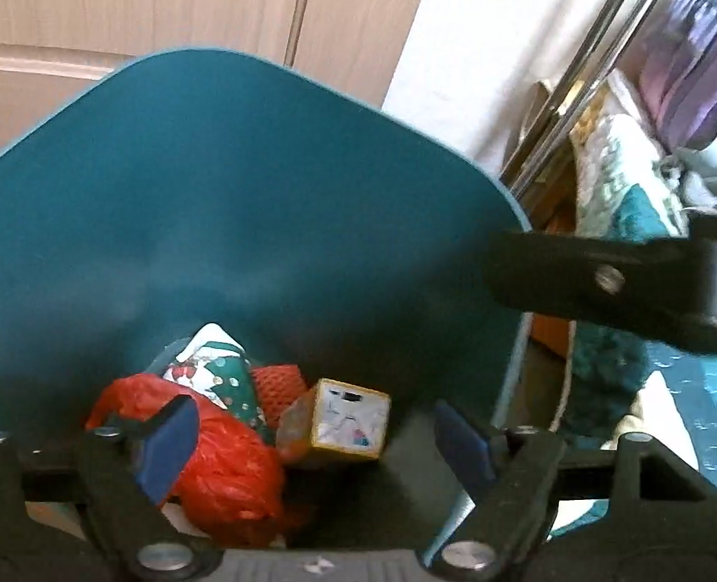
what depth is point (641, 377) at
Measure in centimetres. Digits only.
30.4
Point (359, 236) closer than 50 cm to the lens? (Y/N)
Y
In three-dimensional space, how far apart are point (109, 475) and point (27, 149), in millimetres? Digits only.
161
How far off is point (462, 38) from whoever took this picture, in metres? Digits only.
0.599
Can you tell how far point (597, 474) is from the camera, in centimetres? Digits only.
8.7
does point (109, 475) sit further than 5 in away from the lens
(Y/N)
N
